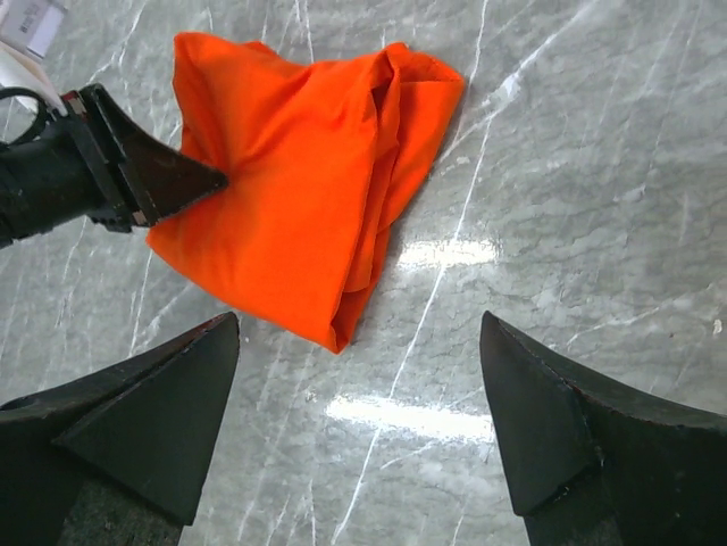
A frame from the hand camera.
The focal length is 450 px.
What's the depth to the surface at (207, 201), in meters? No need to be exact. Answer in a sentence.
The surface at (207, 201) appears at a camera distance of 0.37 meters.
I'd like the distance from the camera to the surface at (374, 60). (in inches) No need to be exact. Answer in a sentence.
From the viewpoint of this photo, the surface at (374, 60) is 11 inches away.
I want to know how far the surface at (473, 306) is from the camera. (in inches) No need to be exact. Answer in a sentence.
The distance between the lens and the surface at (473, 306) is 12 inches.
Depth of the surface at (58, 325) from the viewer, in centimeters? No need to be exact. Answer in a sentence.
The distance between the lens and the surface at (58, 325) is 52 centimeters.
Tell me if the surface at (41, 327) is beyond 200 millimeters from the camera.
yes
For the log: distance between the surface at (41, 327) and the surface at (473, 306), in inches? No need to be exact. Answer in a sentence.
A straight line from the surface at (41, 327) to the surface at (473, 306) would be 21 inches long.
